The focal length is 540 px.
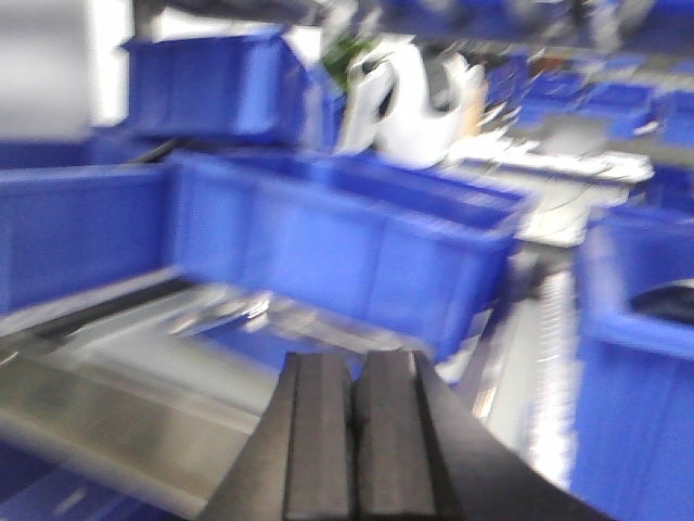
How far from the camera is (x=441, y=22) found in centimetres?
111.9

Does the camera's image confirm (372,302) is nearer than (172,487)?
No

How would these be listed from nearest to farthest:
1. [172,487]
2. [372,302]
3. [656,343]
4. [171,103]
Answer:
1. [656,343]
2. [172,487]
3. [372,302]
4. [171,103]

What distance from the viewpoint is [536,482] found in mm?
77

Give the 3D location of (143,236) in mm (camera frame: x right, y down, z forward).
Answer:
(-281, -9, 750)

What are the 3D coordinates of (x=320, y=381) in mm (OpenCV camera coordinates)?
(-5, 27, 106)

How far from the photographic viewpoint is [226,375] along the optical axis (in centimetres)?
55.0

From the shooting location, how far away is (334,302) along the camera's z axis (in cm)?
68.7

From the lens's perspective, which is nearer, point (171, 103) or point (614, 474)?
point (614, 474)

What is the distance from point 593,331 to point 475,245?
25.3 cm

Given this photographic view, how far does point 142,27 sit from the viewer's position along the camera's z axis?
1.321 m

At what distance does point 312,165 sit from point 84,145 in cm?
44.5

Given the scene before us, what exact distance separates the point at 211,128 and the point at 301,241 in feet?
1.435

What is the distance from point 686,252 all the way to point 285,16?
0.968 meters

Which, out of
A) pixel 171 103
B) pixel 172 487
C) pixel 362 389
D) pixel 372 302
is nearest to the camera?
pixel 362 389

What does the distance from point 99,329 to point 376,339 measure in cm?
32.2

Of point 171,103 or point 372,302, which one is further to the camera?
point 171,103

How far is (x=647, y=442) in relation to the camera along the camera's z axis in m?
0.347

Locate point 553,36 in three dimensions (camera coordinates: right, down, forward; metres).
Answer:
(0.400, -0.398, 1.043)

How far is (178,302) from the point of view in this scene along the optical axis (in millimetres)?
711

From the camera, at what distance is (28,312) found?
610 millimetres

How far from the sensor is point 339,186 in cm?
102.5

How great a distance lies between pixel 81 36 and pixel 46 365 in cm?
104.9
